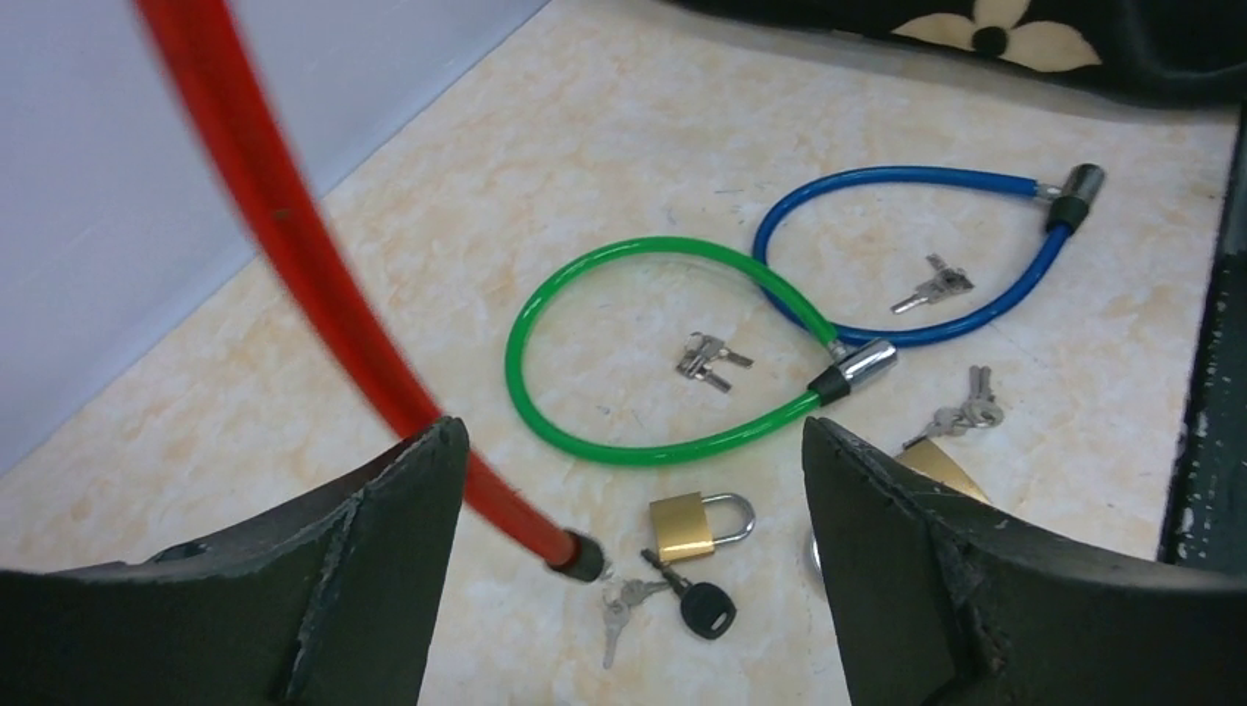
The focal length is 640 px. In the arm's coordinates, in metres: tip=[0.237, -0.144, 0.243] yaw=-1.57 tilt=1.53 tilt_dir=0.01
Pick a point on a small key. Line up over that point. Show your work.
Small key: at (708, 609)
Spot straight below the gripper: (733, 656)
Offset right in the picture ~ -0.011 m
Offset up in the picture ~ 0.023 m
Picture right, in the arm's axes = (cos(yaw), sin(yaw)) = (cos(-1.57), sin(-1.57)) = (0.001, -1.000)
Picture up, in the arm's axes = (-sin(yaw), cos(yaw)) = (1.000, 0.001)
Move = offset right * picture right + offset up * picture up = -0.011 * (0.001, -1.000) + 0.023 * (1.000, 0.001) = (0.023, 0.011) m
Goal = tip + move = (0.237, -0.144) + (0.023, 0.011) = (0.260, -0.133) m
Distance to move = sqrt(0.023**2 + 0.011**2) = 0.025 m
Lined up before the move (within 0.02 m)? 0.025 >= 0.02, so no
